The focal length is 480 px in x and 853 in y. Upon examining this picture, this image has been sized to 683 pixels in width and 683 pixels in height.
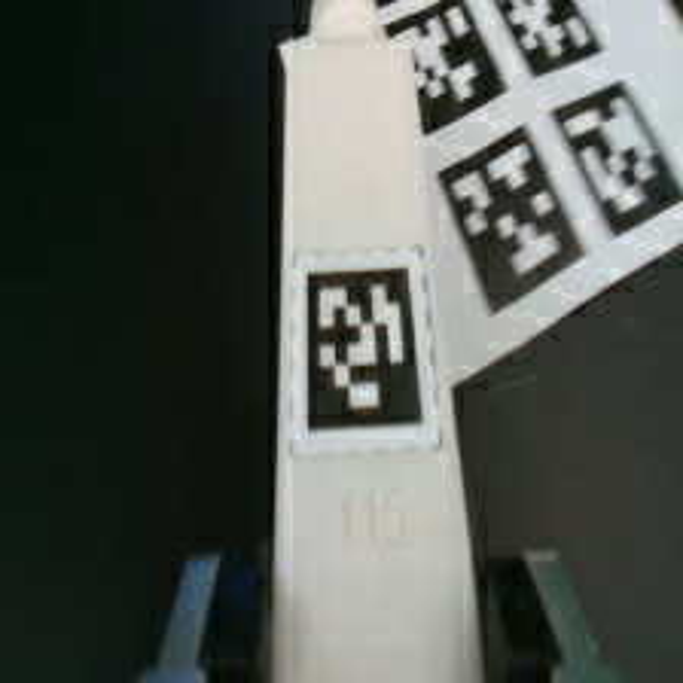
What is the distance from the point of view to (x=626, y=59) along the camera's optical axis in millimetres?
255

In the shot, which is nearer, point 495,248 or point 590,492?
point 590,492

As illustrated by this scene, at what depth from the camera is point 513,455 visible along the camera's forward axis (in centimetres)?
18.0

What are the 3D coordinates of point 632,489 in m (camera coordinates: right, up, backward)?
(0.105, -0.032, -0.178)

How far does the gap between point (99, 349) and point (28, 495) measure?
3.7 cm

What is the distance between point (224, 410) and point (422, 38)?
0.152 m

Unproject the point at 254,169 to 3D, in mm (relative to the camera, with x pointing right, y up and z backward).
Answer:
(-42, 43, -219)

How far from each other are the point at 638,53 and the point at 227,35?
0.217 metres

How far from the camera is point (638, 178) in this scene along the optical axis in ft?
0.744

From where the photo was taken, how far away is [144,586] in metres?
0.159

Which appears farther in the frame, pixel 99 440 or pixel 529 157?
pixel 529 157

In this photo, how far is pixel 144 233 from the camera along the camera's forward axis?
204mm

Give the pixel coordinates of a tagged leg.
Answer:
(367, 367)

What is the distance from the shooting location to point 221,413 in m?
0.180

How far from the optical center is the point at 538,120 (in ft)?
0.775

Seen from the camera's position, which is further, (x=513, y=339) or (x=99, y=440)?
(x=513, y=339)

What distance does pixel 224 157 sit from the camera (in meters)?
0.220

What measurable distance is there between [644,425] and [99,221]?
22.6 cm
